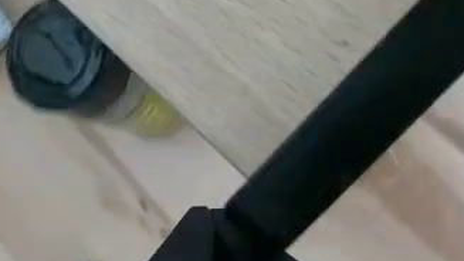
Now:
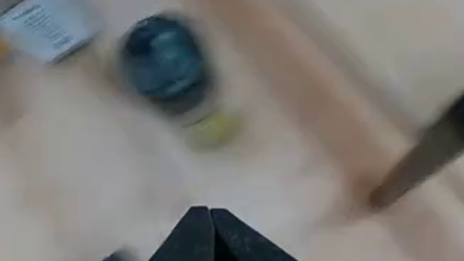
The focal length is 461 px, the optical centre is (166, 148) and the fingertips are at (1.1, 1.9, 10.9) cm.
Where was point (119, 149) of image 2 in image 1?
[64, 153]
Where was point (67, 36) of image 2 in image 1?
out of view
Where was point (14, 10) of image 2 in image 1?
out of view
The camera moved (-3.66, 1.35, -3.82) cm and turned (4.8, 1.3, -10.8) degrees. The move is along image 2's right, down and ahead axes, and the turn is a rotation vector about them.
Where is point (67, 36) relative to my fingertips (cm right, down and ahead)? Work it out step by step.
Same point in image 1: out of view, so can't triangulate
Depth ≈ 32.4 cm
Right of the camera = (x - centre x) × depth / focal length = (67 - 166) × 32.4 / 461 = -7.0 cm
Down from the camera = (y - centre y) × depth / focal length = (36 - 148) × 32.4 / 461 = -7.9 cm
From the fingertips = (right, down, depth) - fingertips = (-7.0, -7.9, 32.4) - (1.1, 1.9, 10.9) = (-8.1, -9.8, 21.5) cm
Is that point where the fingertips would close? no
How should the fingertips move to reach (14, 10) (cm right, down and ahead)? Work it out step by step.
Same point in image 1: out of view, so can't triangulate
Depth ≈ 27.7 cm
Right of the camera = (x - centre x) × depth / focal length = (14 - 166) × 27.7 / 461 = -9.1 cm
Down from the camera = (y - centre y) × depth / focal length = (10 - 148) × 27.7 / 461 = -8.3 cm
From the fingertips = (right, down, depth) - fingertips = (-9.1, -8.3, 27.7) - (1.1, 1.9, 10.9) = (-10.2, -10.2, 16.8) cm
Is that point where the fingertips would close? no
